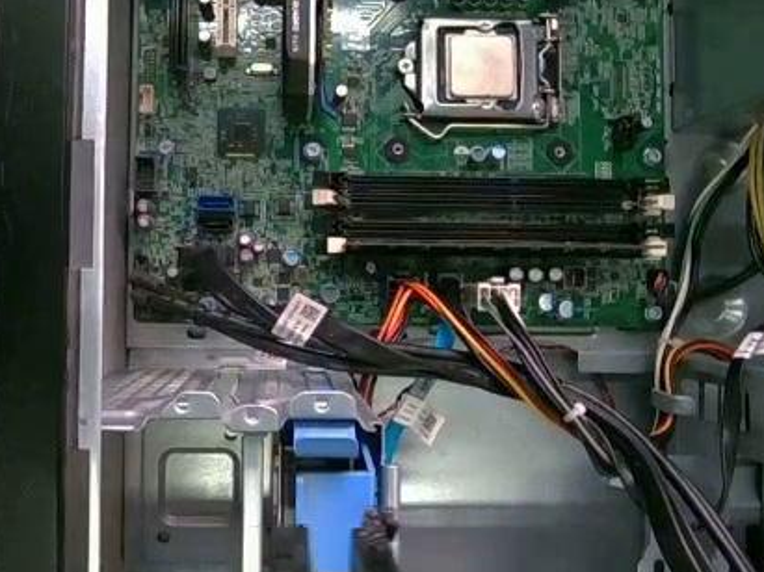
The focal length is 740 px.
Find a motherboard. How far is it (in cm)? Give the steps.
Pixel: (402, 10)
Edges: (138, 62), (664, 73)
Apparent size = sqrt((664 - 138)^2 + (73 - 62)^2) = 526 px
Physical size: about 24.3 cm
Depth = focal length * physical size / apparent size = 740 * 24.3 / 526 = 34.2 cm
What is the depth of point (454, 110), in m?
0.330
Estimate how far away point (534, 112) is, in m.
0.333
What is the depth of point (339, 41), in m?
0.336
